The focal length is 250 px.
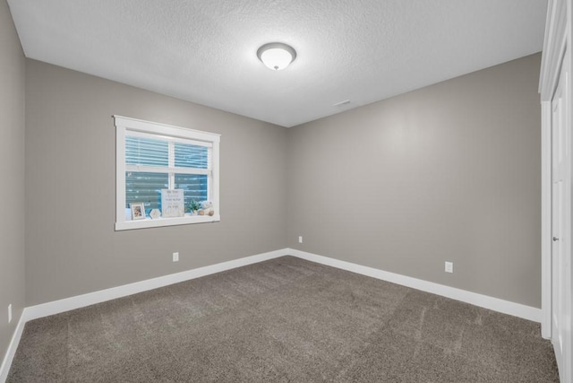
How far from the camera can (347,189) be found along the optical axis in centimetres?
396

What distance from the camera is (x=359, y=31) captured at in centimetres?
206

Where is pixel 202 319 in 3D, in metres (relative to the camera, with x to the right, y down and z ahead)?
(-0.80, 1.23, 2.45)

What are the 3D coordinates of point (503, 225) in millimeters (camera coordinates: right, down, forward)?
(2166, 339, 2543)

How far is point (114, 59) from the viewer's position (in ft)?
8.13

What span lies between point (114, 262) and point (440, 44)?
3.98 meters

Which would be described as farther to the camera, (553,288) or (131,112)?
(131,112)

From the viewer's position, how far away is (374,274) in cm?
359

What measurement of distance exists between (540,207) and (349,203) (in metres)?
2.09

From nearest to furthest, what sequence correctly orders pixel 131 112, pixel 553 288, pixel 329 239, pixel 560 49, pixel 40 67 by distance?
1. pixel 560 49
2. pixel 553 288
3. pixel 40 67
4. pixel 131 112
5. pixel 329 239

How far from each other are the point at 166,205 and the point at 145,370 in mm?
2096

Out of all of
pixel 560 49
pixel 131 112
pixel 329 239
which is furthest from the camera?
pixel 329 239

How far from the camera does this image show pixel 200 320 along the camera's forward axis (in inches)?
95.7

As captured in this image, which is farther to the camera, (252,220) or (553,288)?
(252,220)

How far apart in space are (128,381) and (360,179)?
3.33 meters

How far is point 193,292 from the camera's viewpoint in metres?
3.09

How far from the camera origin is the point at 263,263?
4.33 metres

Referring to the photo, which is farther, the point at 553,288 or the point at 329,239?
the point at 329,239

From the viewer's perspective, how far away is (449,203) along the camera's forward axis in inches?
115

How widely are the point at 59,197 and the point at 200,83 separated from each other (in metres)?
1.90

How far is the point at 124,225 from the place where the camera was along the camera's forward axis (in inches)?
117

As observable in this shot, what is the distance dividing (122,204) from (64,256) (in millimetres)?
732

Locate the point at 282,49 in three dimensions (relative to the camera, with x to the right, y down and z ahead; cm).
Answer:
(-4, -124, 223)
